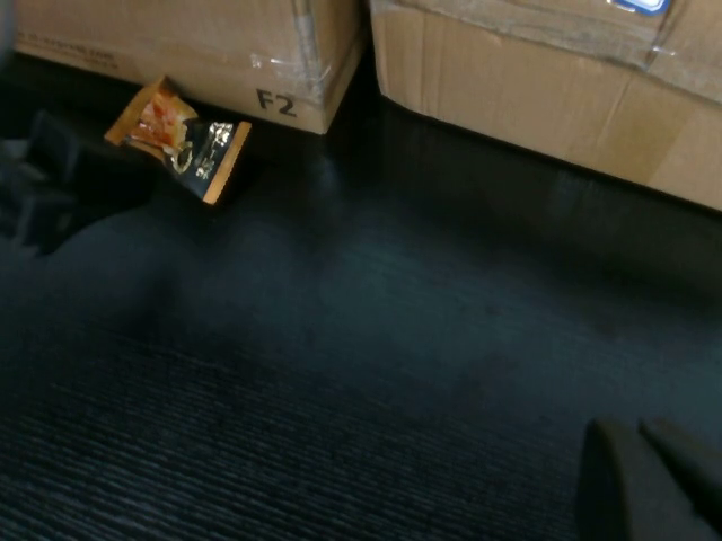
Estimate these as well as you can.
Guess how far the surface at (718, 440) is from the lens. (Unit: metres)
Around 0.362 m
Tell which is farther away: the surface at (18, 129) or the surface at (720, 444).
The surface at (18, 129)
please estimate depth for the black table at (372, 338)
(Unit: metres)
Around 0.394 m
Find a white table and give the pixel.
White table not visible
